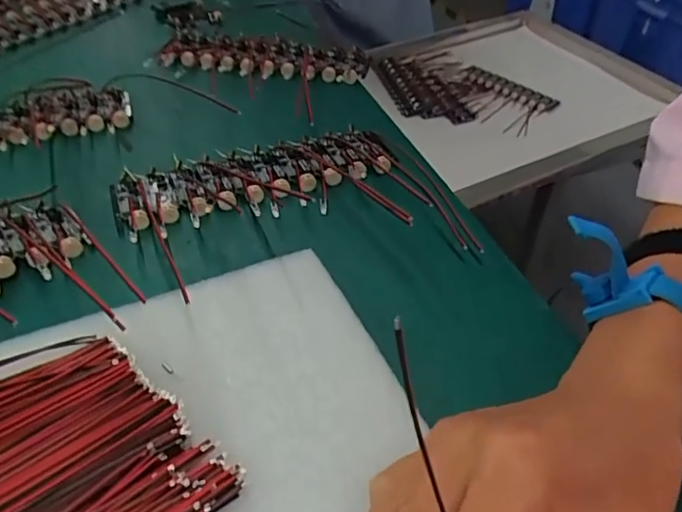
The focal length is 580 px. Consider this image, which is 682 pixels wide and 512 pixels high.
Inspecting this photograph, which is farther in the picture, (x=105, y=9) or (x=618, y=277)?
(x=105, y=9)

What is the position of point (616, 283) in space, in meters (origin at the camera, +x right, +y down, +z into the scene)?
(0.116, 0.012, 0.246)

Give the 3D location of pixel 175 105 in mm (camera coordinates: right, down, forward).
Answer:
(-111, -101, 392)

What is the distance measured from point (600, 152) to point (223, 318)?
70.3cm

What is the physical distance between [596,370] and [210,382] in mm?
146

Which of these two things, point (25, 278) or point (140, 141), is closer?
point (25, 278)

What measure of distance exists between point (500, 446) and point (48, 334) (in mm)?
191

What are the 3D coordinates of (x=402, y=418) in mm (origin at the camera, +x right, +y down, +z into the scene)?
(24, 62, 222)

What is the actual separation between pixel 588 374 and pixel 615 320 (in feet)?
0.149

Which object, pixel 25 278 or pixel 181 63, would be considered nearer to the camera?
pixel 25 278

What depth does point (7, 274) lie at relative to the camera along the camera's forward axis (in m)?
0.278

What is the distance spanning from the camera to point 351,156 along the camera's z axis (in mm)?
355

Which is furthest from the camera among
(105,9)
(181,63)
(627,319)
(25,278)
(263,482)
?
(105,9)

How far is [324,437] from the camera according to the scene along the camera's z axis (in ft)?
0.705

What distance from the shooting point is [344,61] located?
0.448 m

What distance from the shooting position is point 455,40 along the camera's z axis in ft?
3.587

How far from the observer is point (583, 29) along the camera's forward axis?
1.691m

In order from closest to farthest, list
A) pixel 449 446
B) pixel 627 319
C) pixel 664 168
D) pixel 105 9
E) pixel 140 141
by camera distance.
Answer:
pixel 449 446 → pixel 627 319 → pixel 664 168 → pixel 140 141 → pixel 105 9

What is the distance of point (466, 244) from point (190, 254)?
141mm

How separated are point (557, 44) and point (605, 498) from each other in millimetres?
1195

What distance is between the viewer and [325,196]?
0.332m

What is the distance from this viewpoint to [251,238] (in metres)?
0.308

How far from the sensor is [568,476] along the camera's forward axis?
6.00 inches
